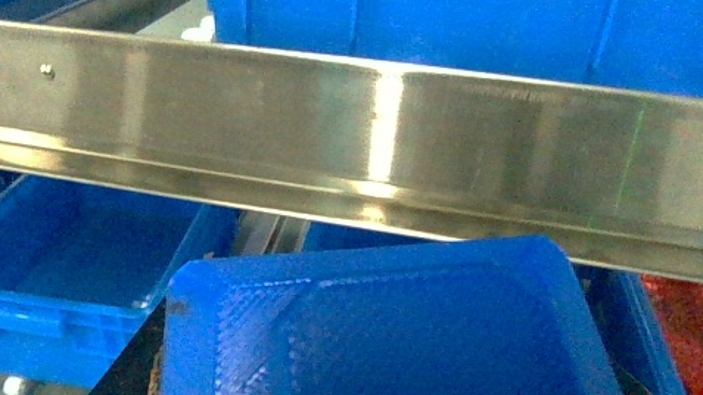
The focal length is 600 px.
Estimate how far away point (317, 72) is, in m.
0.296
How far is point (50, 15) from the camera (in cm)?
36.8
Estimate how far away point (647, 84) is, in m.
0.320
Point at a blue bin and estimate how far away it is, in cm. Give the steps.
Position in the image: (416, 370)
Opposite edges: (164, 366), (610, 366)
Span in the image = 610 - 164 = 446 px
True span ~ 4.9 cm
Distance = focal length * true span / span in the image = 600 * 4.9 / 446 = 6.6 cm
